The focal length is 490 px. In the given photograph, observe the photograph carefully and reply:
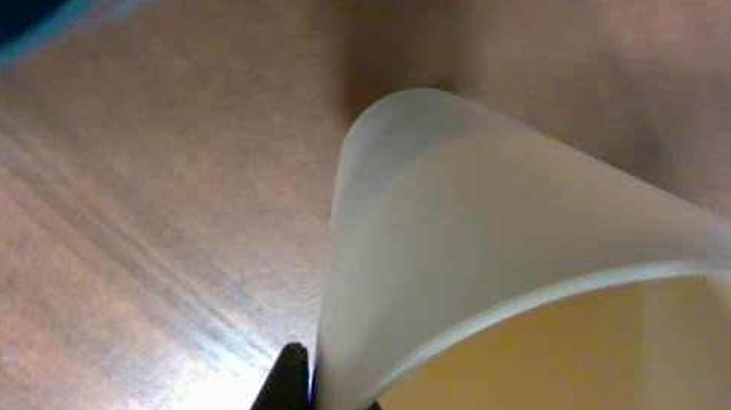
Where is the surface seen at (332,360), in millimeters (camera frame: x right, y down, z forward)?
(-5, 24, 77)

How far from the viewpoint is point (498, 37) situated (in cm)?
24.3

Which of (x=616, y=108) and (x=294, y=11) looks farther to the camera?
(x=616, y=108)

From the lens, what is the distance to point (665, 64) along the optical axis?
0.271 meters

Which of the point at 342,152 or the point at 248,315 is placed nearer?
the point at 342,152

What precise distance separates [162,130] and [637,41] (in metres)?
0.242

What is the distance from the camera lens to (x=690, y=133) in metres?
0.292

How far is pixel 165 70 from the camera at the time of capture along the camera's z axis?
209mm

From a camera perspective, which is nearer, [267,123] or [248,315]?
[267,123]

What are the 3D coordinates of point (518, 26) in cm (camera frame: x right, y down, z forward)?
(7.4, -8.7, 24.4)

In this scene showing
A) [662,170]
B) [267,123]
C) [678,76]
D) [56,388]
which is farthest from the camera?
[662,170]

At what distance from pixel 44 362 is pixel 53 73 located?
0.501ft

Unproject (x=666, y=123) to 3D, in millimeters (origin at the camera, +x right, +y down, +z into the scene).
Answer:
(166, -46, 286)

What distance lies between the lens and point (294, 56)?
0.222 meters

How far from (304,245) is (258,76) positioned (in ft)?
0.296

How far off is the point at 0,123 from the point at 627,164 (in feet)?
1.049

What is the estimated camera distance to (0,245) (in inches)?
8.61

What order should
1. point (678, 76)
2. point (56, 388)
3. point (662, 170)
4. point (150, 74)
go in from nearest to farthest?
point (150, 74) → point (56, 388) → point (678, 76) → point (662, 170)

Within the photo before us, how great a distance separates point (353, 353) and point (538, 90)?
22.1cm

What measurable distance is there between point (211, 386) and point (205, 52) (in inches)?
7.28

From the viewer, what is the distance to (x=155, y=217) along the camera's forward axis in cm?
23.2

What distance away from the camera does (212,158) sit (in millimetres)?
229

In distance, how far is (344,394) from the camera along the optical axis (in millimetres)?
70
